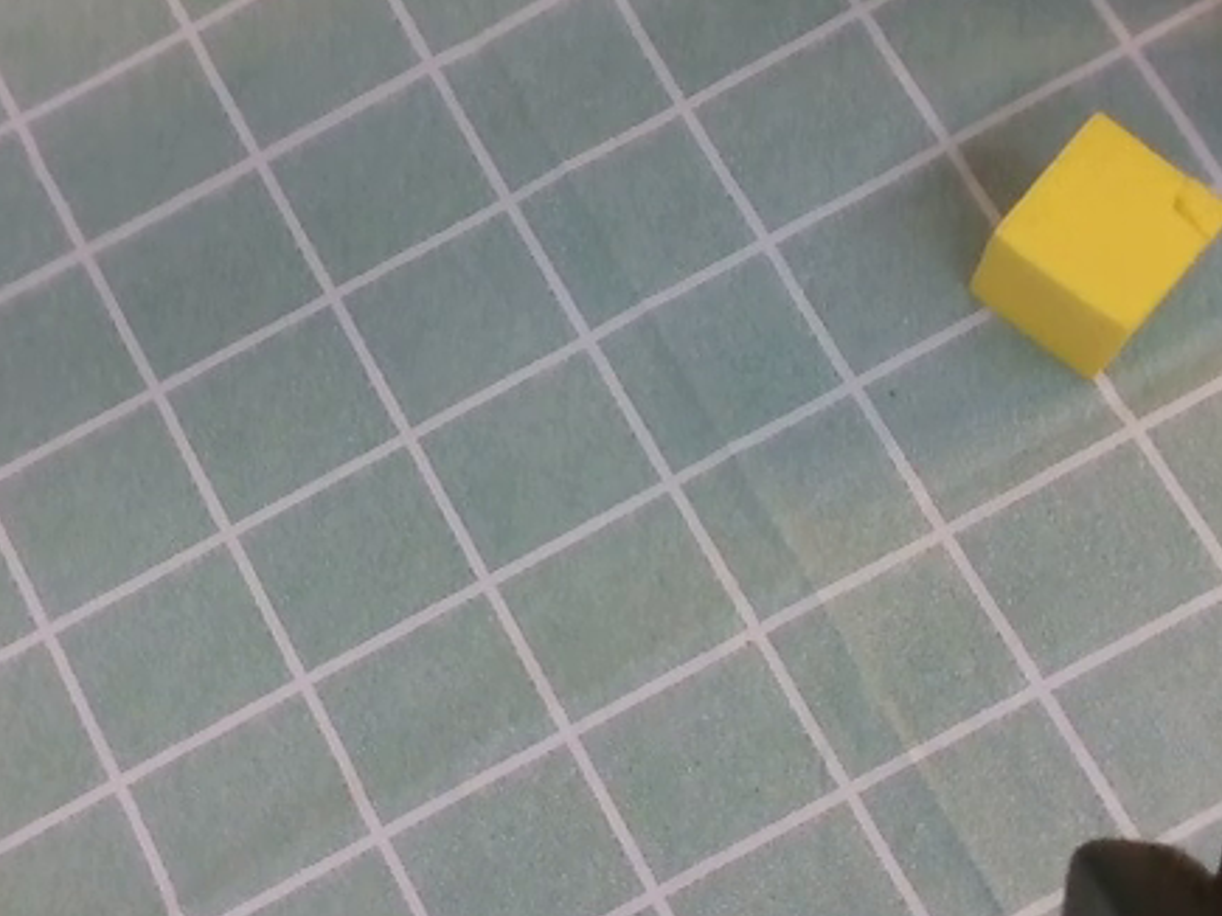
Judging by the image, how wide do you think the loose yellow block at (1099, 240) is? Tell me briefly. The loose yellow block at (1099, 240) is roughly 5 centimeters across.
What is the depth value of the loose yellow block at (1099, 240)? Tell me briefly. The depth of the loose yellow block at (1099, 240) is 36 centimeters.
